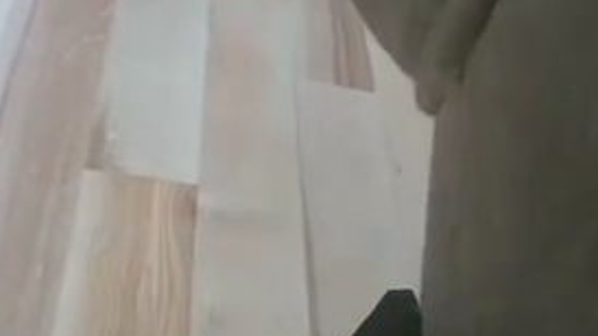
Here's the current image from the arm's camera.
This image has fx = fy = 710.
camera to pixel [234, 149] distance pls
Roughly 0.313 metres.
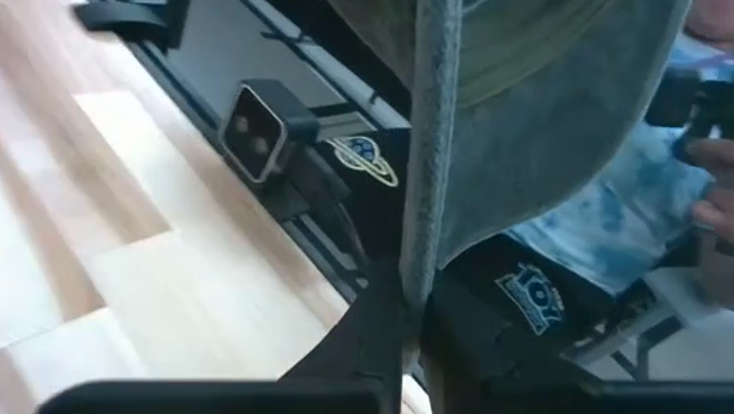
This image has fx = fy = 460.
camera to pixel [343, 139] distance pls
Roughly 0.811 metres.
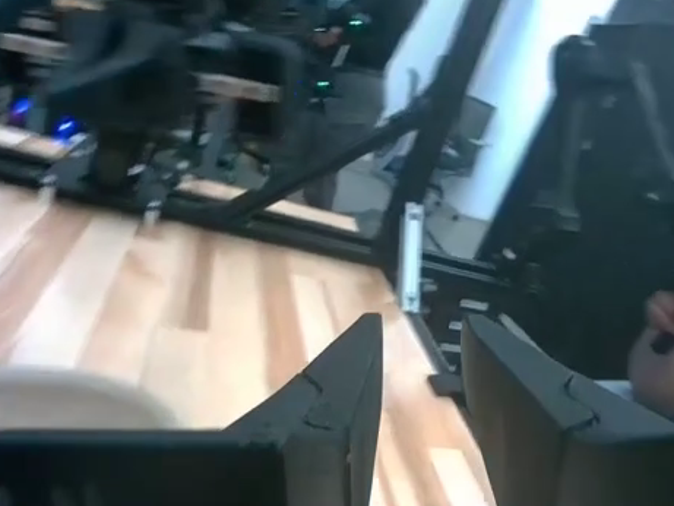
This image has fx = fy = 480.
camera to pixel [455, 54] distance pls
Roughly 0.570 metres.
